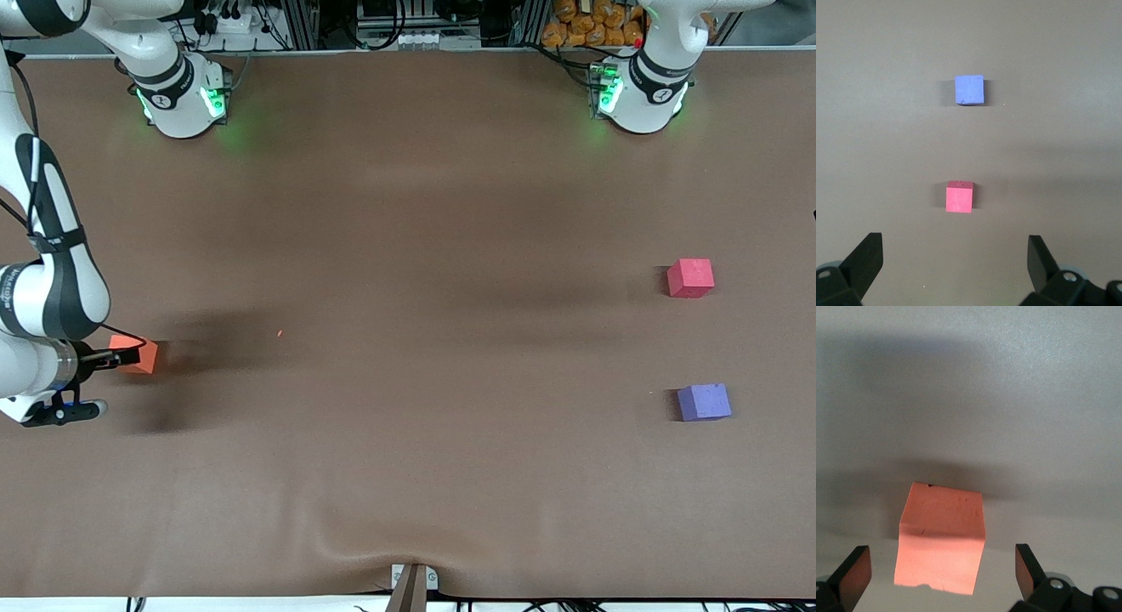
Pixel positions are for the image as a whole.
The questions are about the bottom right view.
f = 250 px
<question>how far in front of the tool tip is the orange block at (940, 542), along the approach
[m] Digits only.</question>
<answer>0.012</answer>
